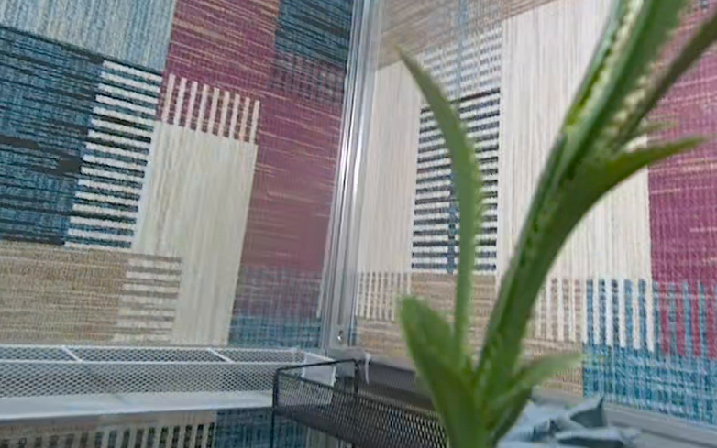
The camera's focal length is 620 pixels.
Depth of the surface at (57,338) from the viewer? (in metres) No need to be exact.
Estimated at 0.78 metres.
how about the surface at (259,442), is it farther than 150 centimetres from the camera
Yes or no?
no
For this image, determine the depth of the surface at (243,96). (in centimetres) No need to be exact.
It's roughly 90 centimetres from the lens.
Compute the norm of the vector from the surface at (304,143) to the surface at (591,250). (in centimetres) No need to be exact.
Close to 48 centimetres.
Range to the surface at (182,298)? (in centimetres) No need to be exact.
86 centimetres from the camera.
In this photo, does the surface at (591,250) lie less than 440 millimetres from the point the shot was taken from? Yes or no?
no
